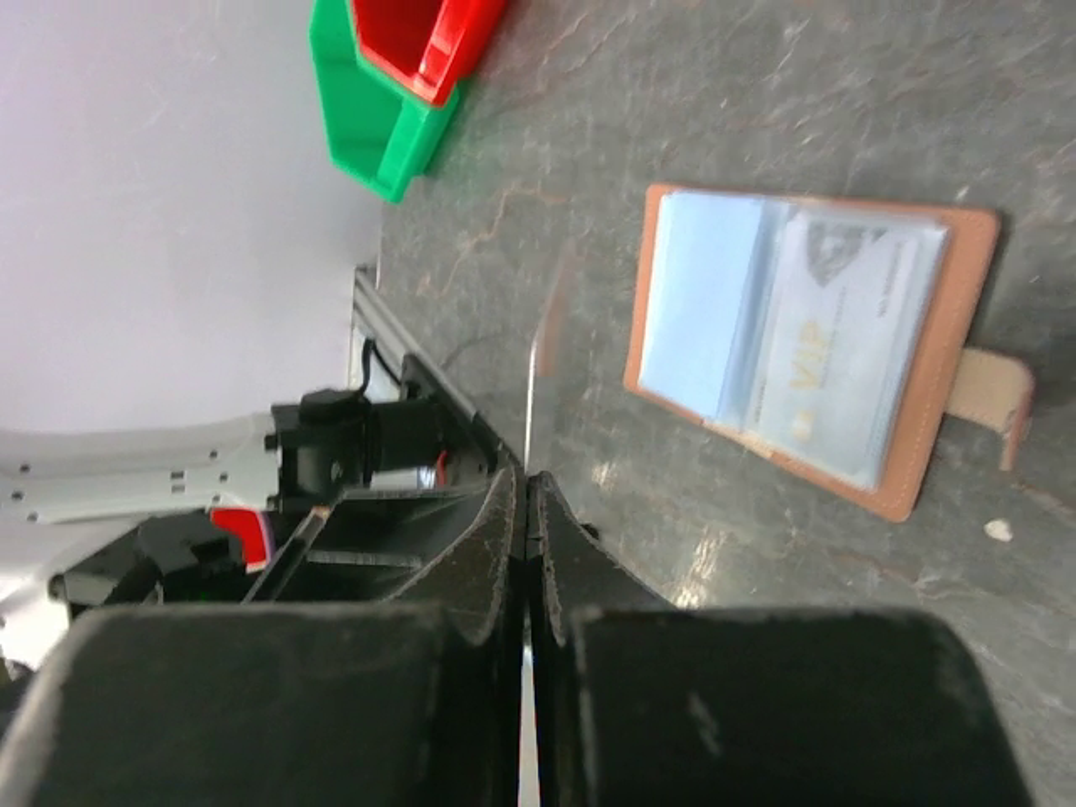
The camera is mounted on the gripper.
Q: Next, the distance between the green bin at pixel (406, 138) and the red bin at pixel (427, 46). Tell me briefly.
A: The distance is about 8.0 centimetres.
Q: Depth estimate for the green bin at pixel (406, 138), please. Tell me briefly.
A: 51.5 centimetres or so.
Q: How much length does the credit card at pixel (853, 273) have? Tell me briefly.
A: It's about 9.2 centimetres long.
